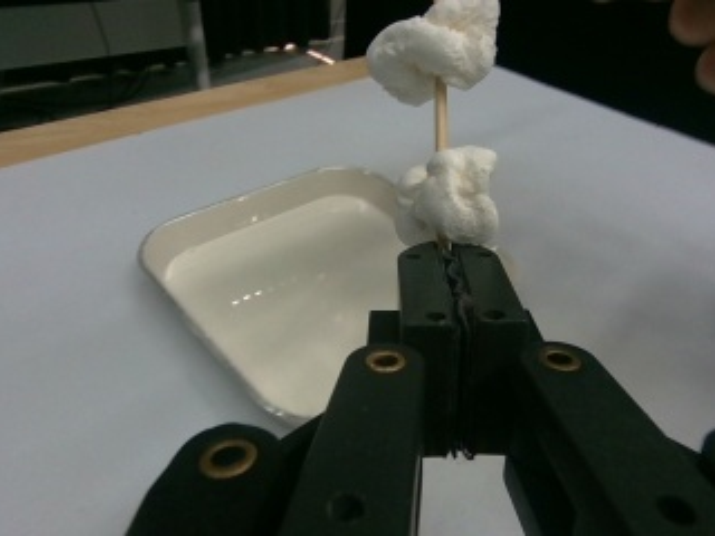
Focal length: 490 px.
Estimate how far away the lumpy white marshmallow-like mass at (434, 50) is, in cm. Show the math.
Real size: about 3.6 cm
Endpoints: (369, 72), (494, 31)
Apparent size = sqrt((494 - 369)^2 + (72 - 31)^2) = 132 px
Distance from the camera = focal length * real size / apparent size = 490 * 3.6 / 132 = 13.4 cm
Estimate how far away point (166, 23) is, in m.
1.52
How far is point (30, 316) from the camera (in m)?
0.22
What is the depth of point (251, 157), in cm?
34.6
